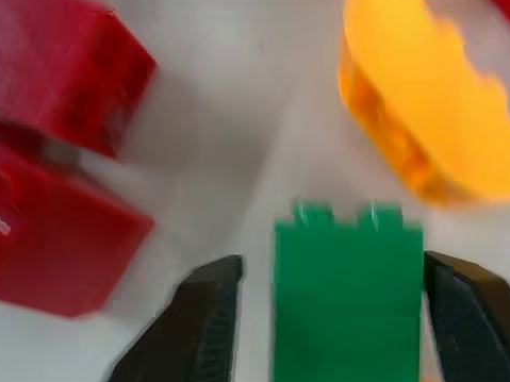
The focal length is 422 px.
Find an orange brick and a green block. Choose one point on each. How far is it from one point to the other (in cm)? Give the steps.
Orange brick: at (440, 121), depth: about 8.7 cm
Green block: at (345, 301), depth: about 9.2 cm
Gap across the image: about 4.3 cm
Depth gap = 9.2 - 8.7 = 0.5 cm
Total distance = sqrt(gap across the image^2 + depth gap^2) = sqrt(4.3^2 + 0.5^2) = 4.3 cm
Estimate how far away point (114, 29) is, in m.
0.092
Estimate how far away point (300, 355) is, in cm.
9.1
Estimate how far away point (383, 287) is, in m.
0.092
